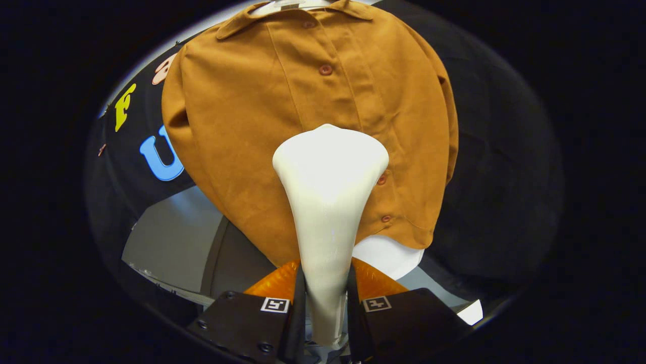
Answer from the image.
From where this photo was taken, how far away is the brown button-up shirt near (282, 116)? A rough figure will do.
roughly 17 cm
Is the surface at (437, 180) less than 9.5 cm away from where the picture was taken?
nope
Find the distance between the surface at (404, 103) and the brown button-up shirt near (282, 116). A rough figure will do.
roughly 16 cm
